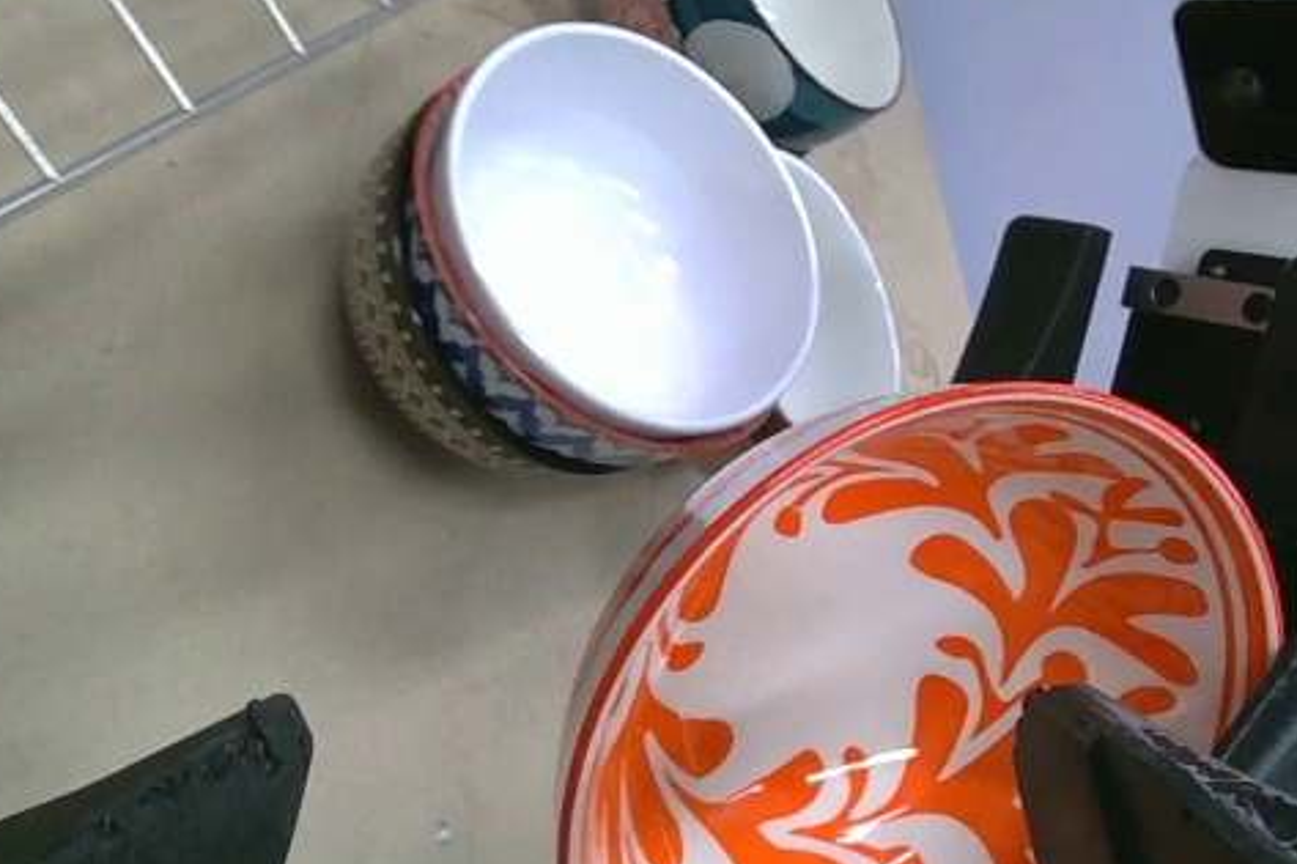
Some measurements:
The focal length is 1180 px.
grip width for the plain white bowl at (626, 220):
110 millimetres
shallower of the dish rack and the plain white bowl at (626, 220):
the dish rack
